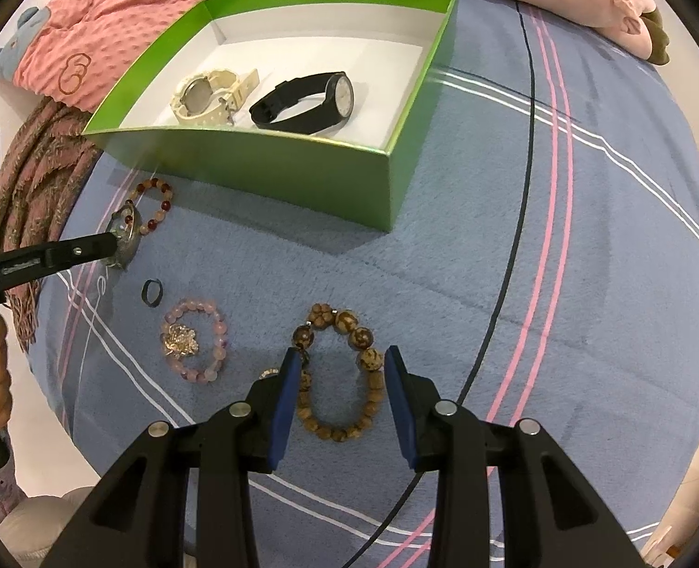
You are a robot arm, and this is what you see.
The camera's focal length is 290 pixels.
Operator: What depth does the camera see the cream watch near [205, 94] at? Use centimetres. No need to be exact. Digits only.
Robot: 19
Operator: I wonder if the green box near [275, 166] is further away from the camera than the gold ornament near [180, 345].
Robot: No.
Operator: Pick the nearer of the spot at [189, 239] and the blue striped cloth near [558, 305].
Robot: blue striped cloth near [558, 305]
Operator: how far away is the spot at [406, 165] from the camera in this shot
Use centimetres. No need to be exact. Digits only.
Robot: 12
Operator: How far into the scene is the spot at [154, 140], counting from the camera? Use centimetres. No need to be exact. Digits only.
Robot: 13
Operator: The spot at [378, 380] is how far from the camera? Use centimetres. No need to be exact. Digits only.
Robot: 14
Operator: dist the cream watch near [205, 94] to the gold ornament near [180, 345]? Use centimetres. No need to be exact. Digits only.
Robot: 21
